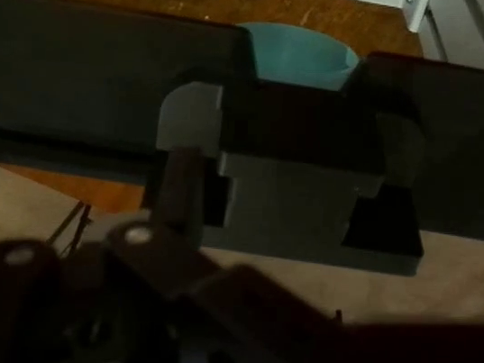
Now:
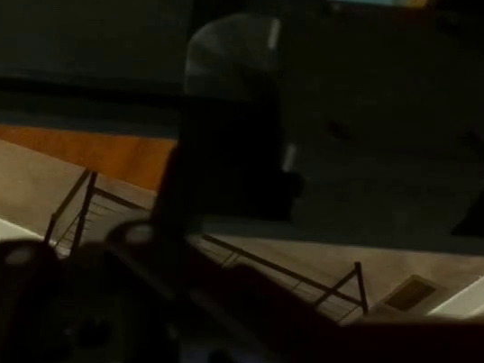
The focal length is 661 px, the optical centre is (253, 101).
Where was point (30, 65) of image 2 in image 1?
[43, 125]
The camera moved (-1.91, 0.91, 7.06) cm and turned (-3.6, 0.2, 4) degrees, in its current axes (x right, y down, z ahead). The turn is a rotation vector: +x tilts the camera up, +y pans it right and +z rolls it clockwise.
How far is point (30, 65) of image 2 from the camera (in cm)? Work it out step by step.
In image 1: (43, 125)
Lens distortion: small
Without the rotation = (43, 125) rotated by (3.6, -0.2, -4) degrees = (41, 98)
Parallax in y = 98 − 65 = 33 px
Pixels from centre = 98 − 101 = -3 px
Depth = (focal length × move down − pixels from centre × move ahead) / parallax = (661 × 0.91 − (-3) × 7.06) / 33 = (601.51 − (-21.18)) / 33 = 622.69 / 33 = 18.9 cm
